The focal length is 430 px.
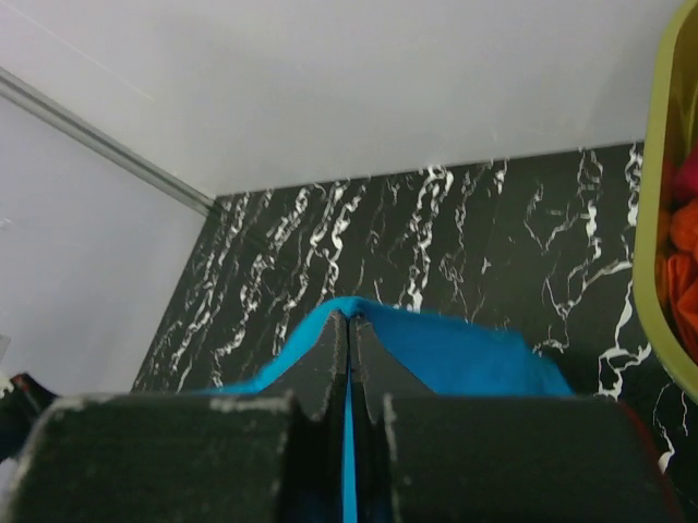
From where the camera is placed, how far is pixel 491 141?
1.497 feet

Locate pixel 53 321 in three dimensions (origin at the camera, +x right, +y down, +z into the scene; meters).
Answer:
(-0.496, 0.093, 0.700)

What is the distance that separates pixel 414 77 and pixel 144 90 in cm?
37.4

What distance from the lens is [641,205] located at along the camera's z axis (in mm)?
201

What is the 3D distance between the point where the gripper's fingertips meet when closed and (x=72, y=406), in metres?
0.117

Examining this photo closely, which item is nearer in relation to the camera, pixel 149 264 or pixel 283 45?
pixel 283 45

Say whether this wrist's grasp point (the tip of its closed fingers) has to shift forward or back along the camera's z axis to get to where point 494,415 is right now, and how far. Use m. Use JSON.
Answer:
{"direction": "back", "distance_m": 0.116}

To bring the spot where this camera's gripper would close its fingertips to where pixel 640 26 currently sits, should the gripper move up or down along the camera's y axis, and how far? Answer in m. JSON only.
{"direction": "up", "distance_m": 0.187}

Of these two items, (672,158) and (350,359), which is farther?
(672,158)

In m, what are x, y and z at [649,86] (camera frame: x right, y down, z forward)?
(0.237, -0.144, 0.338)

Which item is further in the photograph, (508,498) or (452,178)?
(452,178)

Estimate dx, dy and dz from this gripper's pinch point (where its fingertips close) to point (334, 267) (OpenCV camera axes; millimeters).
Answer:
(-23, -18, 416)

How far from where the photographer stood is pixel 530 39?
0.329m

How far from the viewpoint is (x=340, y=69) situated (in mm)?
419

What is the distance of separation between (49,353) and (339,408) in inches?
31.80

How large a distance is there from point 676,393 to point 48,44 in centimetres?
73.7

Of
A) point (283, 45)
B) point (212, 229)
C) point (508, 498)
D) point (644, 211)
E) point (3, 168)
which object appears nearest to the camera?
point (508, 498)

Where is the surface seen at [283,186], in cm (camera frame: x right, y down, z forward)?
(-11.9, -13.5, 72.5)

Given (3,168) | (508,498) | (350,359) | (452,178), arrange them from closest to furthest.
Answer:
1. (508,498)
2. (350,359)
3. (452,178)
4. (3,168)

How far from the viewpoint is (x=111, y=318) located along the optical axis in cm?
76.7

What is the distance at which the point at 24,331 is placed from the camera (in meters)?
0.672

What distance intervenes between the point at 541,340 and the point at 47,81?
0.731m

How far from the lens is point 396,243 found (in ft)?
1.701

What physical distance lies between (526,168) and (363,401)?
0.439 m

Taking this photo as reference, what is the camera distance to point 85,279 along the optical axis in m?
0.734

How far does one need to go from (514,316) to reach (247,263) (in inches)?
17.44

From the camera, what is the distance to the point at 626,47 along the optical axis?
313 millimetres
